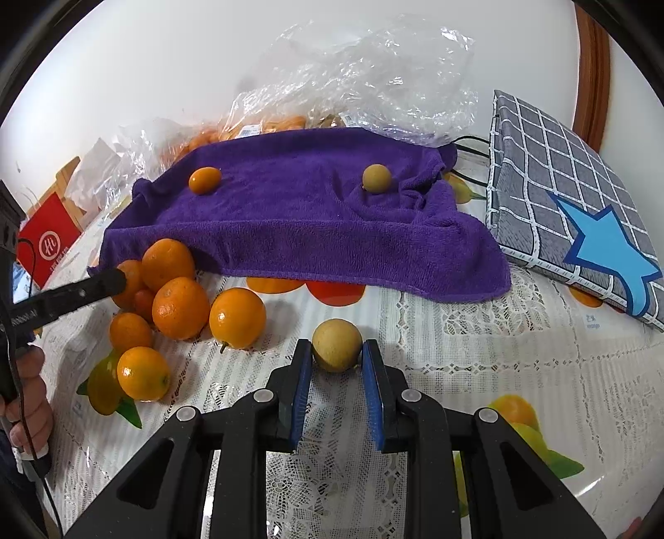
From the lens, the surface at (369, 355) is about 107 millimeters away.
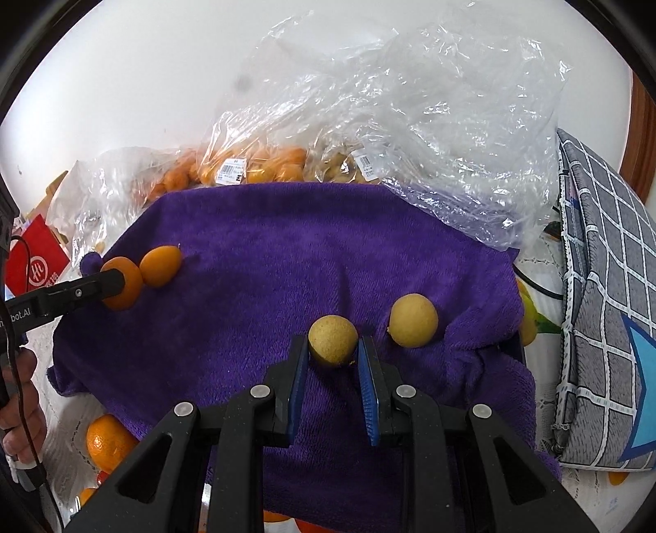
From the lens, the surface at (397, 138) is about 194 millimeters away.
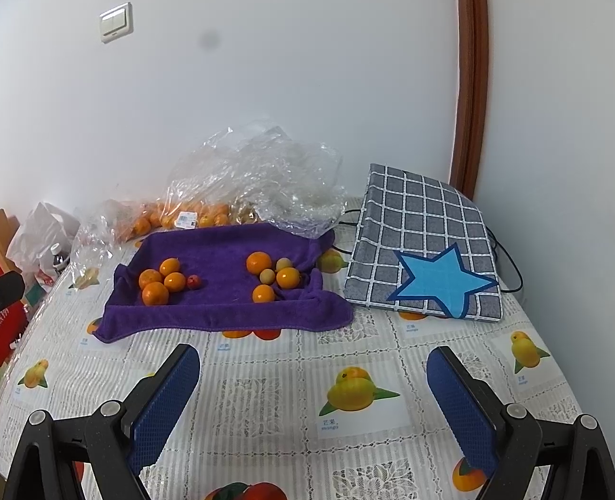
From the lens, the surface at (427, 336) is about 353 millimeters away.
